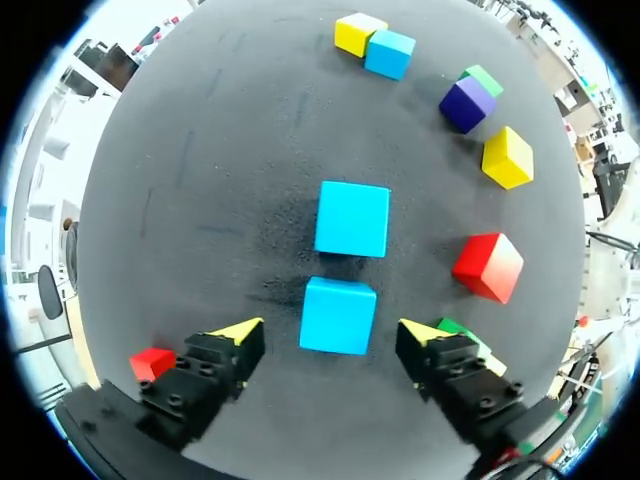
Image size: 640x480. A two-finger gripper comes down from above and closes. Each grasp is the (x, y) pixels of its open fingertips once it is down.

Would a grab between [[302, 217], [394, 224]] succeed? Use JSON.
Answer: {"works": true}

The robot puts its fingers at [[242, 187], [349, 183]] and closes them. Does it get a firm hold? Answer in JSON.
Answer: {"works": false, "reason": "finger_hits_object"}

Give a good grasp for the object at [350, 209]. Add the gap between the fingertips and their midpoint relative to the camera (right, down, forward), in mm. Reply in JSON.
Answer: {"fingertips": [[299, 222], [397, 227]], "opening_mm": 53, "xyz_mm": [10, -10, 110]}

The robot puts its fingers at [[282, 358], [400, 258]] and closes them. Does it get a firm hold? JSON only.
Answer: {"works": false, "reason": "blocked"}

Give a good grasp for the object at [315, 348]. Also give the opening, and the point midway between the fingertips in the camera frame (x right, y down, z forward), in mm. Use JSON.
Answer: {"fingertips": [[285, 301], [384, 313]], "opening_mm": 54, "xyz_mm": [3, 34, 109]}

